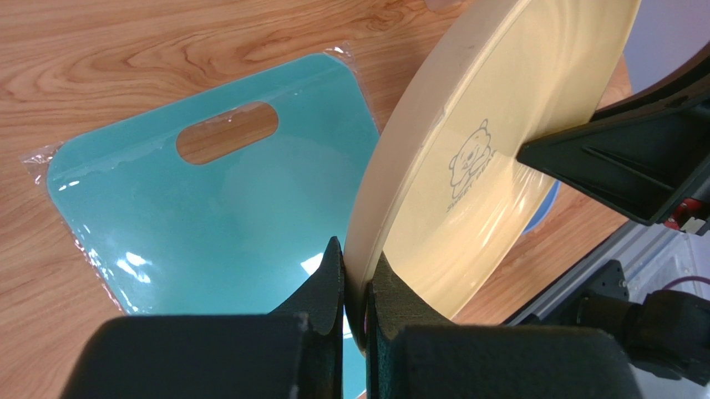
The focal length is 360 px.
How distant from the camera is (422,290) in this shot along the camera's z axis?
0.603 feet

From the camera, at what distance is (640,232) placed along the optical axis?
54.9 centimetres

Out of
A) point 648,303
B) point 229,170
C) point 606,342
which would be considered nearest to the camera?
point 606,342

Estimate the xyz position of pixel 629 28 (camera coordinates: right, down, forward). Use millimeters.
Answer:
(132, -85, 174)

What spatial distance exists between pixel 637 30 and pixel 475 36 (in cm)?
62.5

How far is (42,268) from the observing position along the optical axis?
0.237 m

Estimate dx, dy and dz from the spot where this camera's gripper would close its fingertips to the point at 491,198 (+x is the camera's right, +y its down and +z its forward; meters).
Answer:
(0.078, -0.021, 0.062)

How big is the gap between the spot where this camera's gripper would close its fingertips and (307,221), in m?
0.175

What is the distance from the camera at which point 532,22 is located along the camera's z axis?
13.8cm

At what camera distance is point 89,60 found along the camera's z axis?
0.248m

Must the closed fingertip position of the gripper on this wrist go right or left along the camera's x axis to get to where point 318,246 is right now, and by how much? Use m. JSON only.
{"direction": "left", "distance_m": 0.036}

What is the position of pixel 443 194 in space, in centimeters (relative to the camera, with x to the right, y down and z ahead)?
(3.8, -0.4, 16.4)

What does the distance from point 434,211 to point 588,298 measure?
0.416 meters

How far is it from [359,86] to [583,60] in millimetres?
200

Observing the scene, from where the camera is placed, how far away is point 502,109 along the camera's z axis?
167 millimetres

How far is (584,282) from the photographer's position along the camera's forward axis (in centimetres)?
48.1

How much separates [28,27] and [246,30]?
0.141 meters

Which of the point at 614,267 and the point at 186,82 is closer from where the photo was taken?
the point at 186,82

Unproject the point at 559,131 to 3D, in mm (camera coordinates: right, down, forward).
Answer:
(122, -44, 218)

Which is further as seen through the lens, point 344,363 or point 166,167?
point 166,167

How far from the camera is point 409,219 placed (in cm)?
15.0

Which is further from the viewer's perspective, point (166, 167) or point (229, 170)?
point (229, 170)

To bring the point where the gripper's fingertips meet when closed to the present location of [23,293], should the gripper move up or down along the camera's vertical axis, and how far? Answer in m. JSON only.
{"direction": "down", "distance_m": 0.040}

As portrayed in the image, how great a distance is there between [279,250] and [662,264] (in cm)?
62.1

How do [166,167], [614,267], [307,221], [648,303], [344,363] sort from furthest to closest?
[614,267]
[648,303]
[307,221]
[166,167]
[344,363]

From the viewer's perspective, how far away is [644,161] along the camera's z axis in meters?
0.197

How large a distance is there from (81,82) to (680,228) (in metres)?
0.381
